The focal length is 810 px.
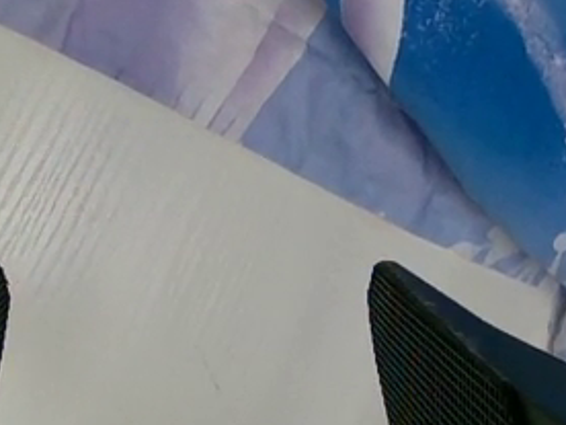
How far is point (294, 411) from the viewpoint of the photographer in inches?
14.66

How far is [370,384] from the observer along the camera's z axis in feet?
1.293

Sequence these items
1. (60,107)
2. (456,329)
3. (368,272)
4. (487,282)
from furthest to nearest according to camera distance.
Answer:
1. (487,282)
2. (368,272)
3. (60,107)
4. (456,329)

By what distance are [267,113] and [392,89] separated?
1.99 inches

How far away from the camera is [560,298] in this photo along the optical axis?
455mm

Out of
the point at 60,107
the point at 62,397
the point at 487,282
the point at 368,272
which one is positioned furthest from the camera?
the point at 487,282

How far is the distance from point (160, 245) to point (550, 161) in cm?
17.0

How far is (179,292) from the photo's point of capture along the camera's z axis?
326 mm

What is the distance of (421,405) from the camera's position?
122 millimetres

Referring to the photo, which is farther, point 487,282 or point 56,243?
point 487,282

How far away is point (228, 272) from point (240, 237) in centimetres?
1.5

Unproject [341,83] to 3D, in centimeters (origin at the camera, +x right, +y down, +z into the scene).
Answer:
(2.4, -5.5, 34.4)

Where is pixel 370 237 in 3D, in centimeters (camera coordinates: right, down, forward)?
(3.9, 1.1, 37.3)

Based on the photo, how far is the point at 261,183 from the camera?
0.335m

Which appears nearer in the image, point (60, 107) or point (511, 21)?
point (60, 107)

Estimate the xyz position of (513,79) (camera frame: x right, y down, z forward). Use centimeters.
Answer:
(9.3, -5.4, 33.5)

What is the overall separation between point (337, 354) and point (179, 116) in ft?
0.458

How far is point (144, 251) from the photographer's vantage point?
0.314 m

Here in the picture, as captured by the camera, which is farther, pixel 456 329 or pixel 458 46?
pixel 458 46

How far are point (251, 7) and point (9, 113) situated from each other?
103 mm

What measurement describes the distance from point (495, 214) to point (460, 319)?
0.855ft

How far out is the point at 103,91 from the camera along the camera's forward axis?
0.953ft

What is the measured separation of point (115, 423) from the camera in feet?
1.062
